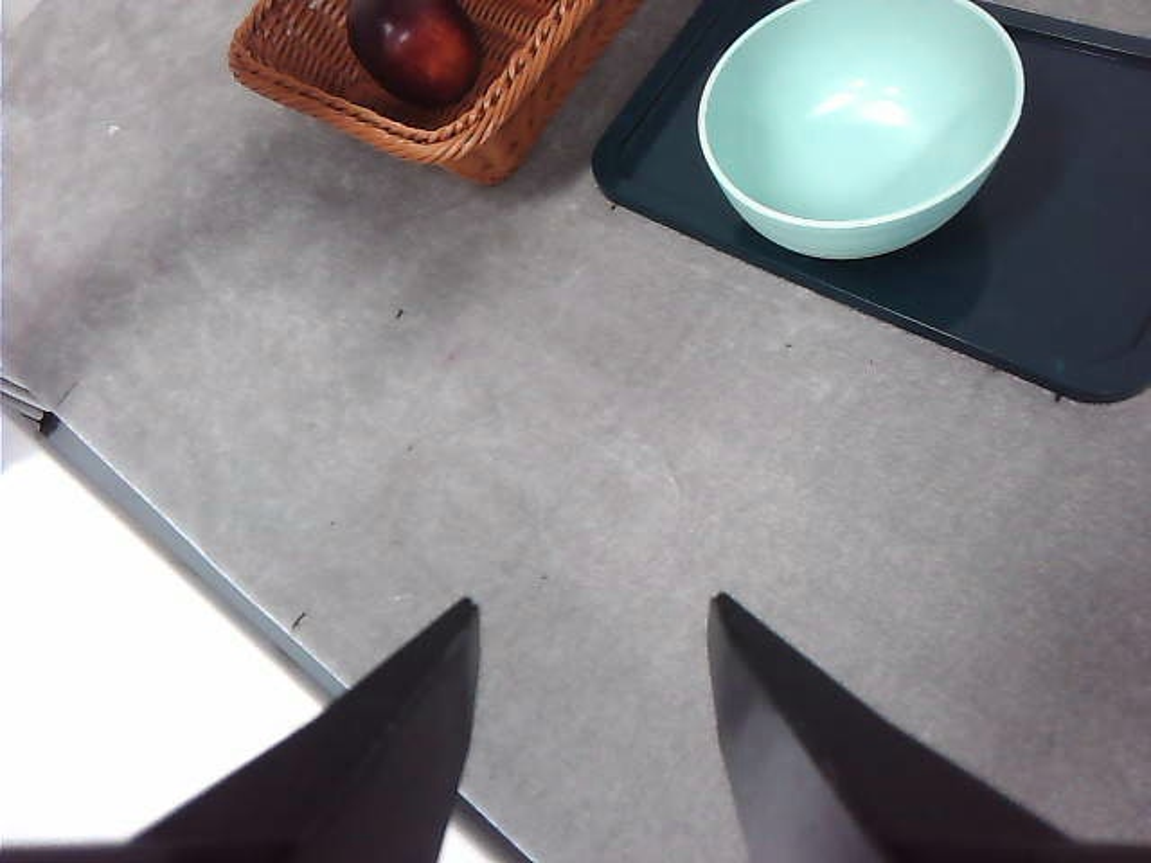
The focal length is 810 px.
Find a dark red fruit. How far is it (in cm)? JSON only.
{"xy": [418, 44], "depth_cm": 41.3}
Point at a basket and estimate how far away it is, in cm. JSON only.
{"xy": [506, 108], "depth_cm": 36.8}
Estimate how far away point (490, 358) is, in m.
0.39
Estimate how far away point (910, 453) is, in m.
0.32
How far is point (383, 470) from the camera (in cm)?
38.5
